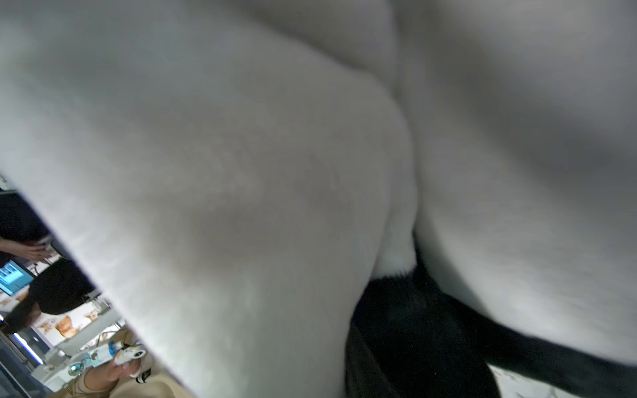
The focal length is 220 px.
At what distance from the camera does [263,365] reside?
2.39 inches

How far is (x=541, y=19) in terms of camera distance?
4.9cm

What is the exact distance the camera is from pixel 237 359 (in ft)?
0.193

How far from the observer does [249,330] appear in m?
0.062

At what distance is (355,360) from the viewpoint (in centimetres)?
6.6

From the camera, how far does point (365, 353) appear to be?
6.8cm

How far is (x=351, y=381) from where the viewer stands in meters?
0.064

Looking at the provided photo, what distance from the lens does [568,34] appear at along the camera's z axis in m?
0.048
